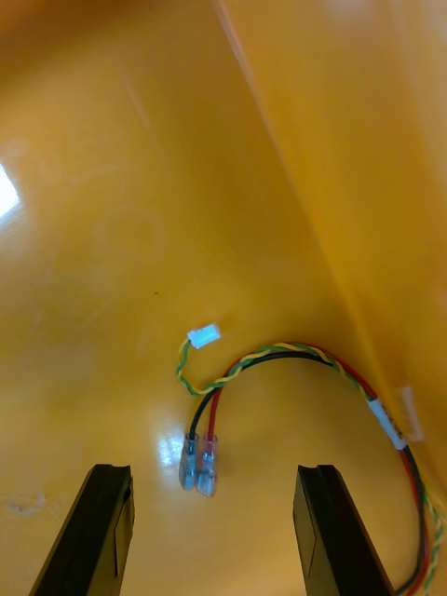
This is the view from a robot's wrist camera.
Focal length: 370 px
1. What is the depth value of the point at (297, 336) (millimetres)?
around 118 mm
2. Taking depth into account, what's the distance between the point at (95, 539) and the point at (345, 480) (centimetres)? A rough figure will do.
around 10 cm
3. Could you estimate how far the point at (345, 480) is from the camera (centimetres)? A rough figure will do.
around 14 cm
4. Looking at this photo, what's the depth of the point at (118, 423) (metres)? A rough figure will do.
around 0.13 m
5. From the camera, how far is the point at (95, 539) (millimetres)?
around 76 mm
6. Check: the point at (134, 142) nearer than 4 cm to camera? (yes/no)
no
